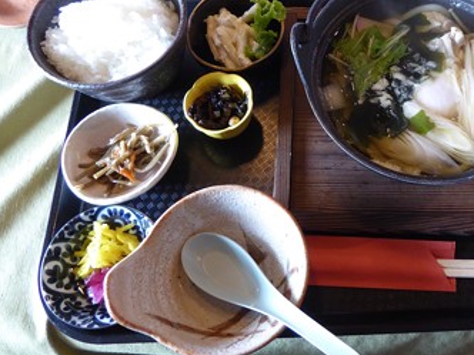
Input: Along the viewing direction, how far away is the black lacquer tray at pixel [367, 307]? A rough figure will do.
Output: The depth is 48 centimetres.
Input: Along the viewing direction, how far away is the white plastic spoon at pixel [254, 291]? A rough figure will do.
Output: The depth is 45 centimetres.
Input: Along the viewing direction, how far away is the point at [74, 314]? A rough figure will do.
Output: The depth is 47 centimetres.
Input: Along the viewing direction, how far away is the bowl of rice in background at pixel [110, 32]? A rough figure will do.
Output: The depth is 55 centimetres.
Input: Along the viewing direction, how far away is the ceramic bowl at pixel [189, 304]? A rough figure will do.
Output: The depth is 46 centimetres.
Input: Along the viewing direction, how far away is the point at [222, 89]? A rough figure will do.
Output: The depth is 55 centimetres.
